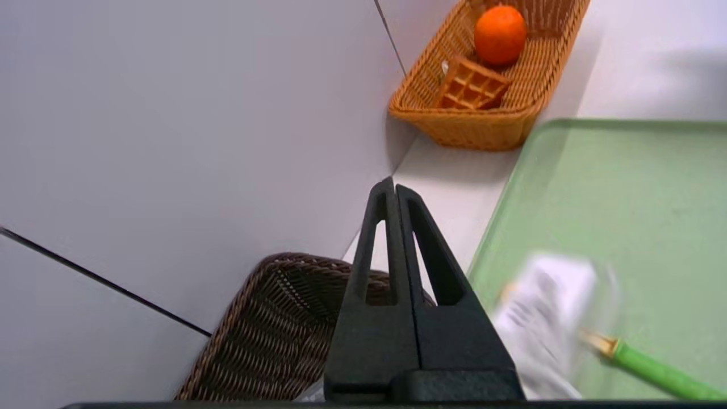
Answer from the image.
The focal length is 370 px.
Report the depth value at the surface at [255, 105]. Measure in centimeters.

Maybe 33.5 centimeters.

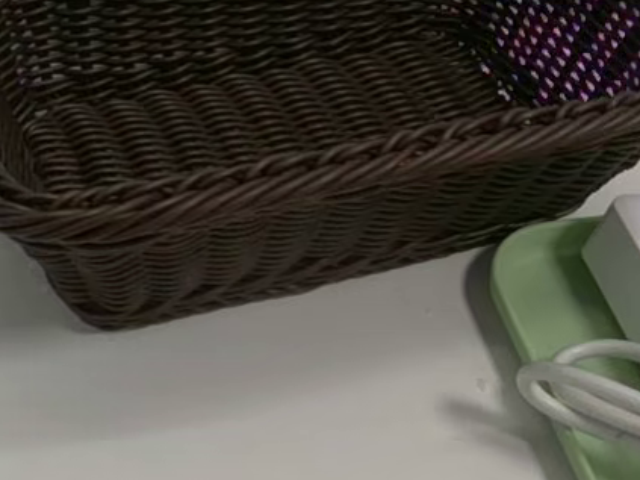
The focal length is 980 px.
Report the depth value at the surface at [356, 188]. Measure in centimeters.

Maybe 31.8 centimeters.

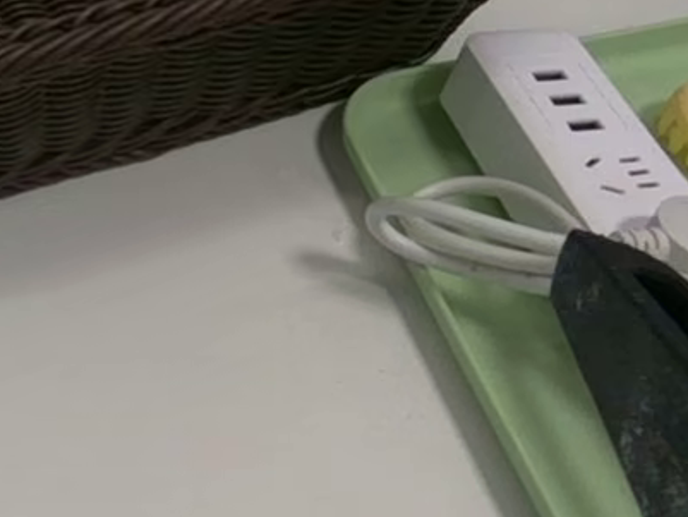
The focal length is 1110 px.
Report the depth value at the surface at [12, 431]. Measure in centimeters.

Maybe 35.1 centimeters.

